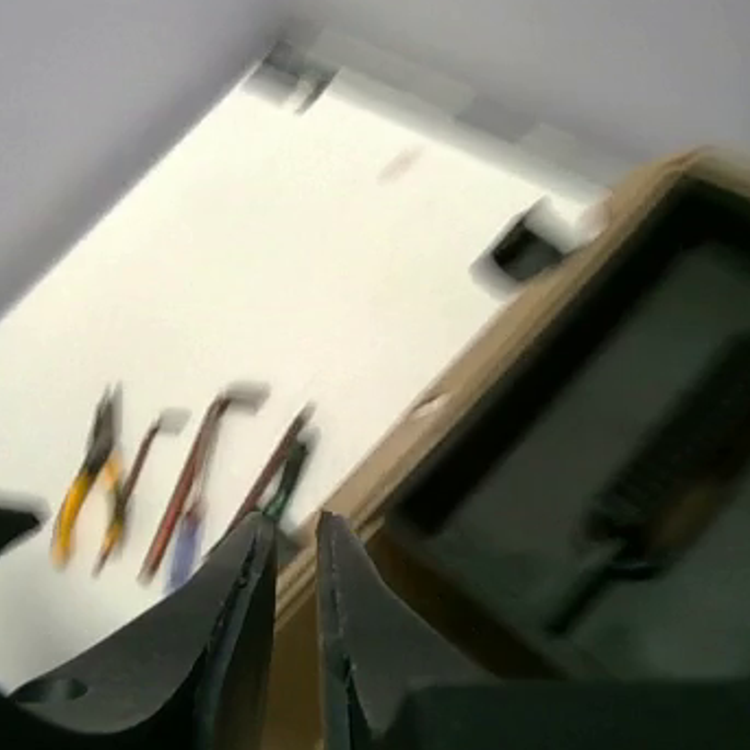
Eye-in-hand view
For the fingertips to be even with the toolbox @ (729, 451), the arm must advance 8.3 in.
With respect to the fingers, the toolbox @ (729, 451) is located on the right.
